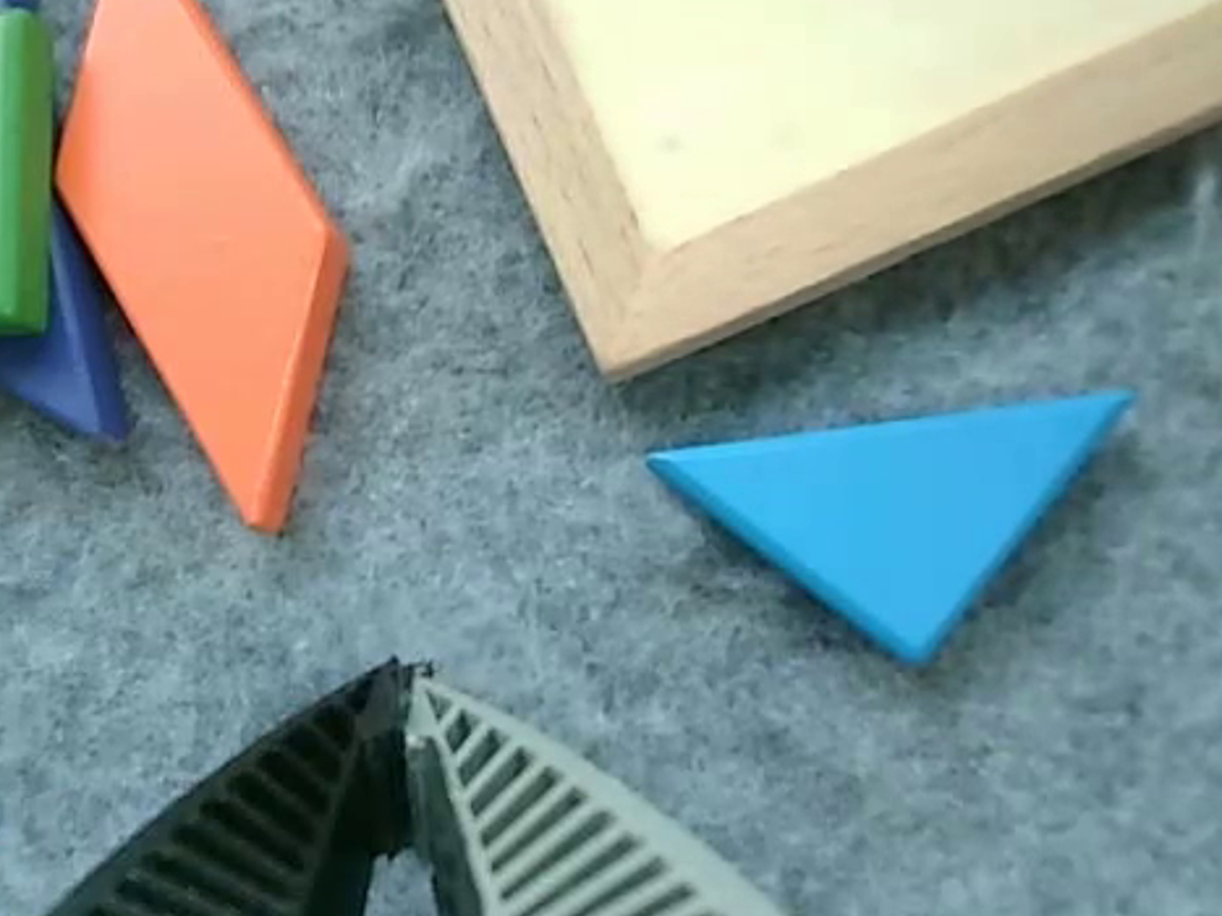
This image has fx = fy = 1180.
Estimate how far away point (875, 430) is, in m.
0.113
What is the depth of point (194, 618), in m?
0.135
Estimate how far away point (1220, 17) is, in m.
0.114
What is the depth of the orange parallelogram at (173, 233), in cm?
13.3
